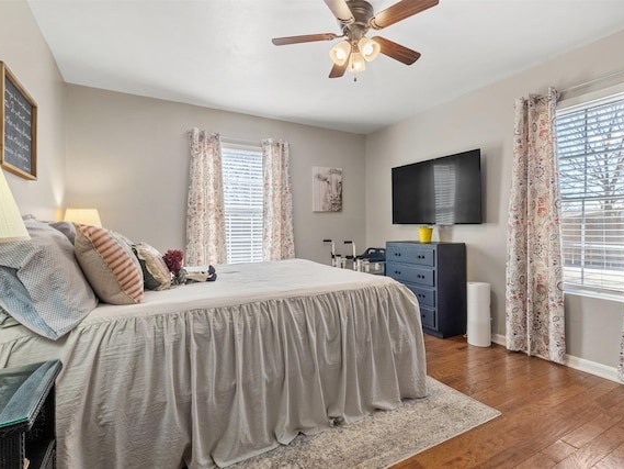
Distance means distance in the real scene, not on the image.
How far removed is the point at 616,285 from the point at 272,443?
2.73m

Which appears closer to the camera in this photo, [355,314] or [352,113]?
[355,314]

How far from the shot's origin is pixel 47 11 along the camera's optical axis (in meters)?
2.27

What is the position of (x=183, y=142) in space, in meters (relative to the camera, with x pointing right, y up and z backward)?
(-1.48, 1.07, -3.88)

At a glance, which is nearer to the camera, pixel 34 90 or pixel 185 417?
pixel 185 417

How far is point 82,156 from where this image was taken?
11.3 ft

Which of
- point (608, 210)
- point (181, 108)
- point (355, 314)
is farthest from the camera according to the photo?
point (181, 108)

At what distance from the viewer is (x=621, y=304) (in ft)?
7.92

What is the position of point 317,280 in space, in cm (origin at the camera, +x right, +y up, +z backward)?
(4, -30, -215)

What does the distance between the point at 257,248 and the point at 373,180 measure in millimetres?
2030

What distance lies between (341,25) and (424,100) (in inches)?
82.0

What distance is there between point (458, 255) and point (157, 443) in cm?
310

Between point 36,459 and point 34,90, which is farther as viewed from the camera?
point 34,90

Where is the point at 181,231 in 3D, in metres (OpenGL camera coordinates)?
(-1.51, 0.04, -3.89)

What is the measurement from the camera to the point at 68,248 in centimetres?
155

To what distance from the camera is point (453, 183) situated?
3575 millimetres

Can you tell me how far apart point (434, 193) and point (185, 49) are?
9.38 feet

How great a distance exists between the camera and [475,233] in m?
3.50

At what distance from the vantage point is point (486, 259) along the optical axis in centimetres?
339

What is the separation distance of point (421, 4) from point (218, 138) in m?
2.83

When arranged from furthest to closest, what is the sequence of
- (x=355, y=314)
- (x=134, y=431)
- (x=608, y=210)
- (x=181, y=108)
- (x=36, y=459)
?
(x=181, y=108) > (x=608, y=210) > (x=355, y=314) > (x=134, y=431) > (x=36, y=459)

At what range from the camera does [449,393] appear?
88.0 inches

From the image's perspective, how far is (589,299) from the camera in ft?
8.49
